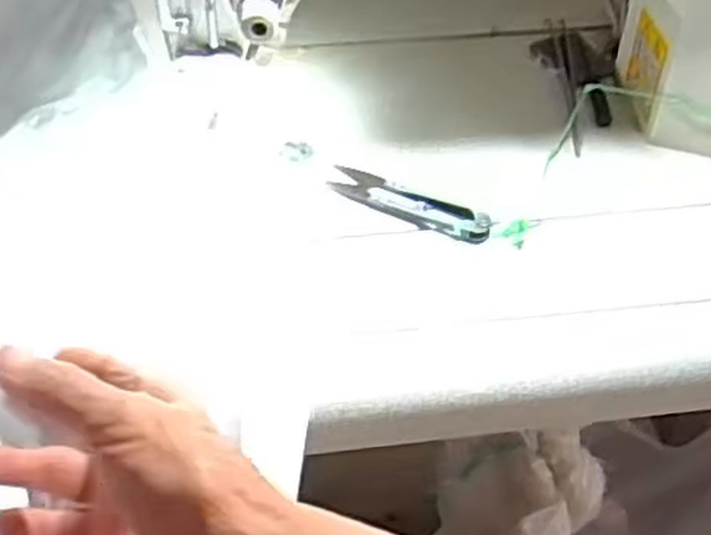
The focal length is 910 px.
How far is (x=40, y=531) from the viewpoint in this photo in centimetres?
34.4

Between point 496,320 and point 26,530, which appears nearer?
point 26,530

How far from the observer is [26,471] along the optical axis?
0.36 meters

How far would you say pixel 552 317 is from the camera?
44.4 centimetres

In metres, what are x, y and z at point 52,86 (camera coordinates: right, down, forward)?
(-0.180, -0.107, 0.551)

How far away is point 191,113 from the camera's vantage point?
52.8cm

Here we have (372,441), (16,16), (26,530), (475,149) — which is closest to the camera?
(26,530)

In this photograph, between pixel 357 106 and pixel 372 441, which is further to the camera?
pixel 357 106

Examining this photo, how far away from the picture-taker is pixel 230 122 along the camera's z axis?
1.742 ft

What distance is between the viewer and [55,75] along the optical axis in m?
0.56

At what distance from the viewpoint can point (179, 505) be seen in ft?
0.95

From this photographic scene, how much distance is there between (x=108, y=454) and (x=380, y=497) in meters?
0.71

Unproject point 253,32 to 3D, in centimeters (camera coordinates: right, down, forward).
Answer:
(-4.4, -10.2, 40.2)

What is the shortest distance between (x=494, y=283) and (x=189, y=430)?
0.20 m

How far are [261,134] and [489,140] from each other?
0.13 m

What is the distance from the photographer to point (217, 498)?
0.955 feet

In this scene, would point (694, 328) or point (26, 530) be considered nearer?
point (26, 530)

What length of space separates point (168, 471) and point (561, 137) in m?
0.33

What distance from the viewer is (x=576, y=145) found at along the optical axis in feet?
1.69

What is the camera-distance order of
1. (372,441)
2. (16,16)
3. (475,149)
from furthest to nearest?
(16,16) > (475,149) > (372,441)

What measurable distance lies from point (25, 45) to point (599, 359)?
1.286 ft

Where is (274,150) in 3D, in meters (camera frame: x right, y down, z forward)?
(-0.046, -0.066, 0.520)

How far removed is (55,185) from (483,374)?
0.24m
